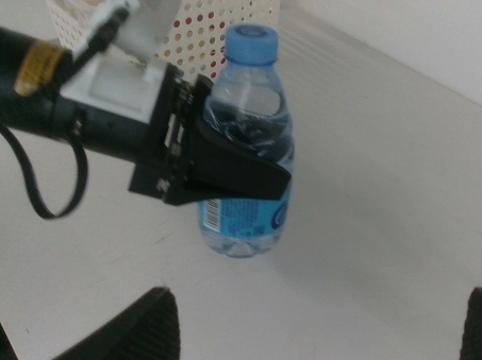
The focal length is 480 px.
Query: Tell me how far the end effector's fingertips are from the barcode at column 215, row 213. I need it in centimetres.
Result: About 22.5cm
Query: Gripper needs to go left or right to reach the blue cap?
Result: Left
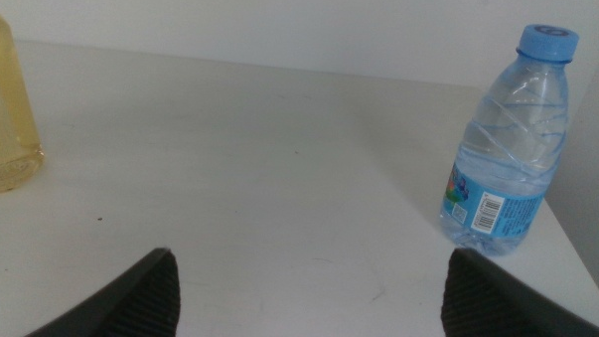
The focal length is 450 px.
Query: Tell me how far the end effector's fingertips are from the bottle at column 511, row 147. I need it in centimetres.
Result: About 22.8cm
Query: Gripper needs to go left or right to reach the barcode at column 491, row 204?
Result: Right
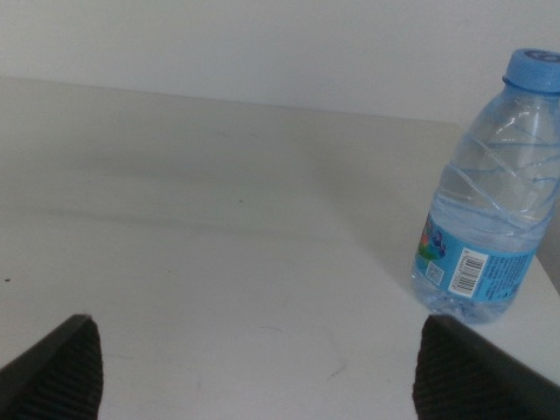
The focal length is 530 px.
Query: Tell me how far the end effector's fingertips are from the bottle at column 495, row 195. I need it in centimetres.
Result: About 22.8cm
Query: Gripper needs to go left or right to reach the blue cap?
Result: Right
